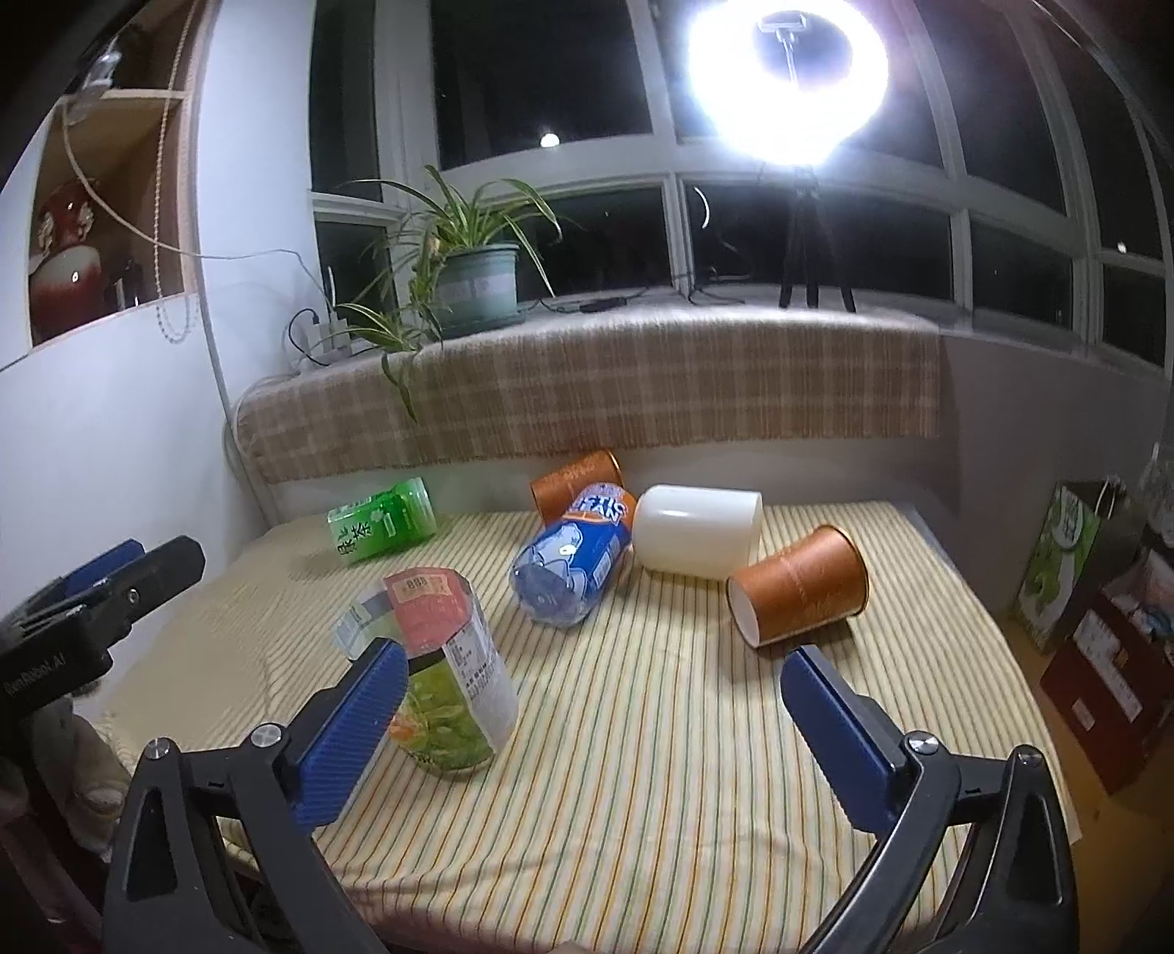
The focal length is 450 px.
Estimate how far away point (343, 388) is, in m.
0.480
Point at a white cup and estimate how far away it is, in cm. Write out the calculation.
Pixel: (695, 531)
Endpoints: (633, 527), (759, 537)
Apparent span = √((759 - 633)² + (537 - 527)²) = 126 px
Real span ≈ 9.9 cm
Depth = focal length · real span / apparent span = 450 · 9.9 / 126 = 35.4 cm
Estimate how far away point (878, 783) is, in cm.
5.6
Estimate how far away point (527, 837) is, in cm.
18.9
